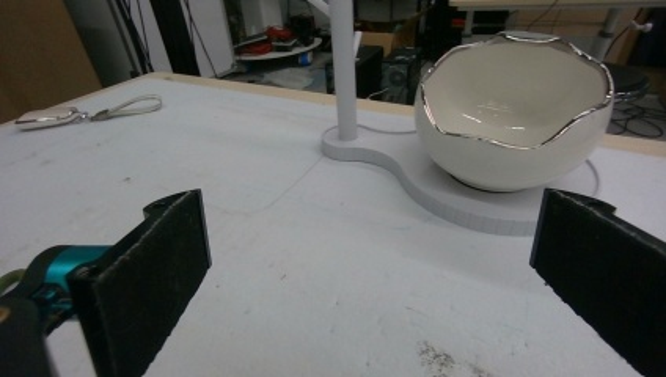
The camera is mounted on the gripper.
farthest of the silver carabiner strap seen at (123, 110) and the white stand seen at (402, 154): silver carabiner strap
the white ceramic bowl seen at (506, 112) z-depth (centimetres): 30.9
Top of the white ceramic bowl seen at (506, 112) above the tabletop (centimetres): 11.2
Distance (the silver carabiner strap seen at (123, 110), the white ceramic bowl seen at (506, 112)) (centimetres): 49.5
